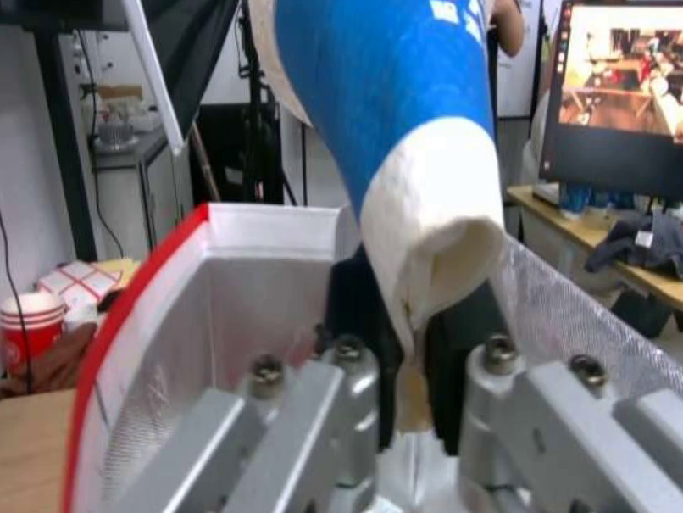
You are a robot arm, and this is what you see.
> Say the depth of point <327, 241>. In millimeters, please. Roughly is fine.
287 mm.
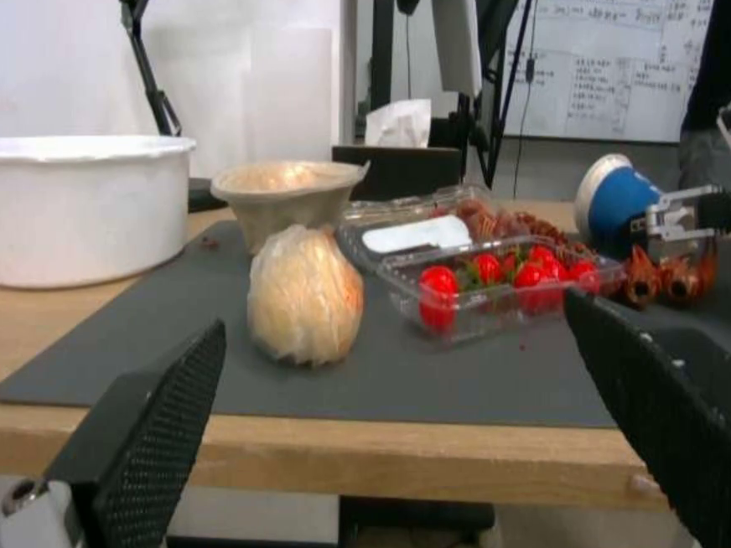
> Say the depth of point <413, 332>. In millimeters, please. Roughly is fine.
308 mm.
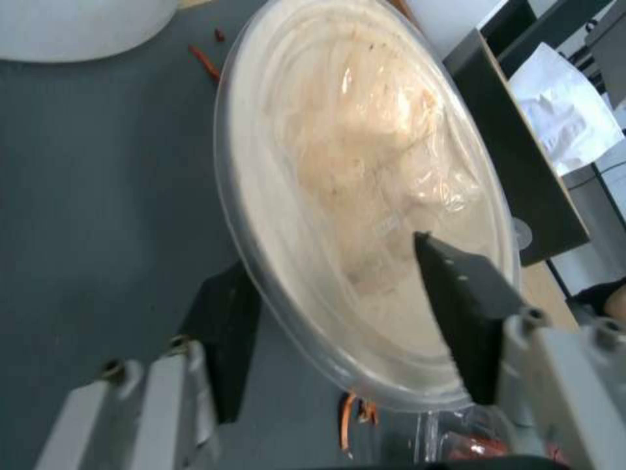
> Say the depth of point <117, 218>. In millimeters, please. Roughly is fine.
126 mm.
